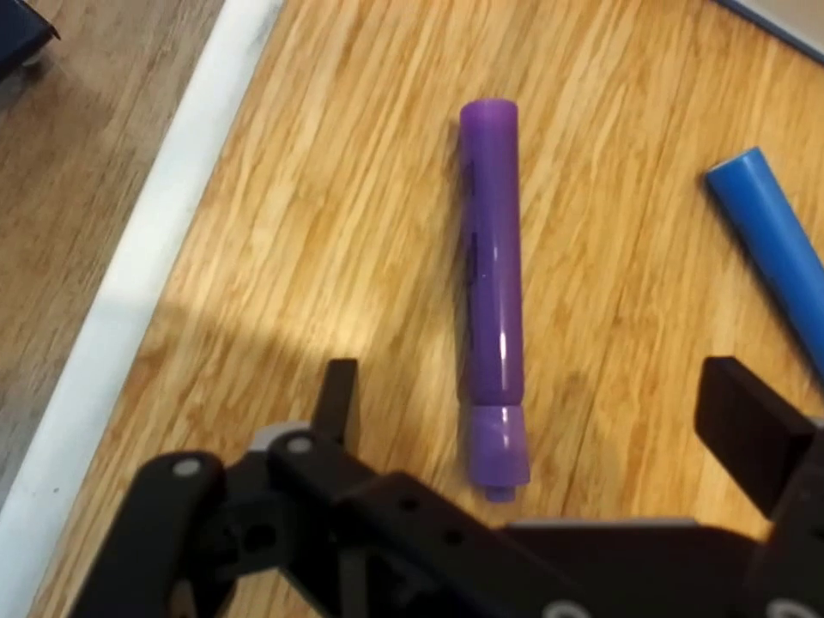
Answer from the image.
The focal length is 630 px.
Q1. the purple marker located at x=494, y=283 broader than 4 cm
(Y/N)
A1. N.

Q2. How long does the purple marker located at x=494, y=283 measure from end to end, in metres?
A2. 0.121 m.

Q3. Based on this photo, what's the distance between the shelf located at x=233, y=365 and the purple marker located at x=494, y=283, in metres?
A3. 0.080 m.

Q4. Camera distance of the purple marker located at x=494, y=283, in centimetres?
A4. 18.8 cm.

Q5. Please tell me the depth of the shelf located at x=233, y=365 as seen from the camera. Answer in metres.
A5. 0.183 m.

